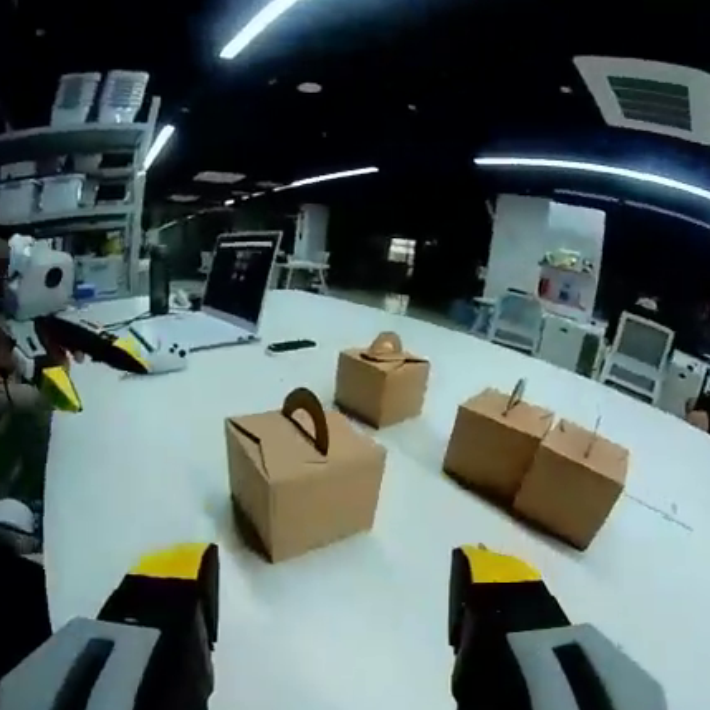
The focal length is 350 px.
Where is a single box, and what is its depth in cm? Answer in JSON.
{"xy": [383, 381], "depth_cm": 43.7}
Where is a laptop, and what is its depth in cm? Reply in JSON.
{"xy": [237, 285], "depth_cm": 86.5}
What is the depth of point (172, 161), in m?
4.20
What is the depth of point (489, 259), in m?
4.78
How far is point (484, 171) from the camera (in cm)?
410.0
